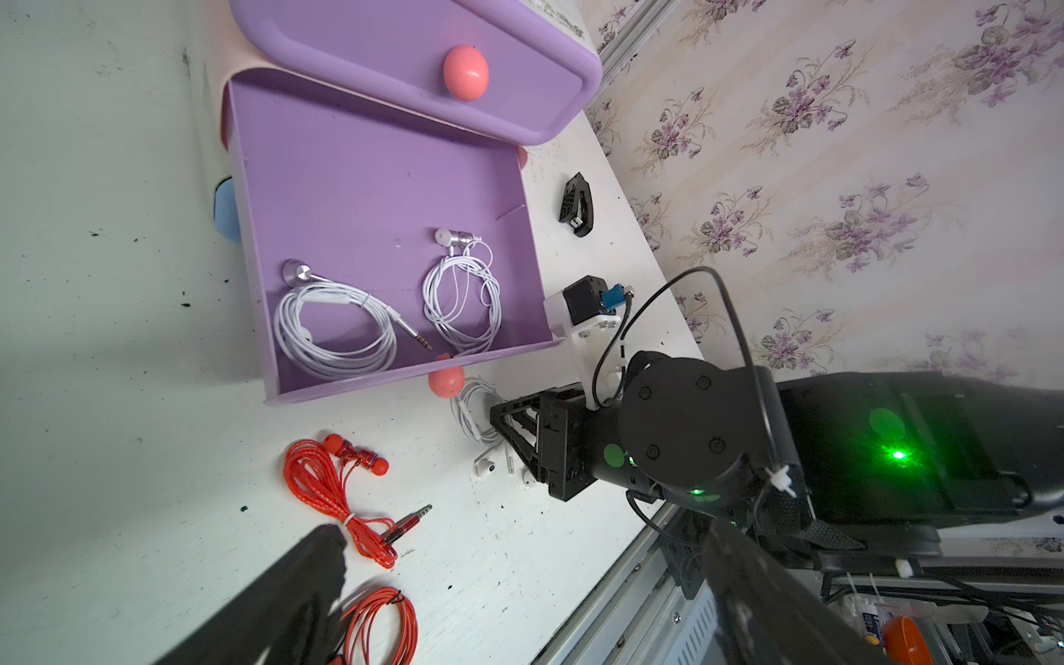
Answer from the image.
Looking at the picture, what's the actual width of the pink knob at <463, 63>? A rough figure will do.
Answer:
1 inch
Camera-to-pink knob at <463, 63> range?
(A) 5 inches
(B) 7 inches
Answer:
B
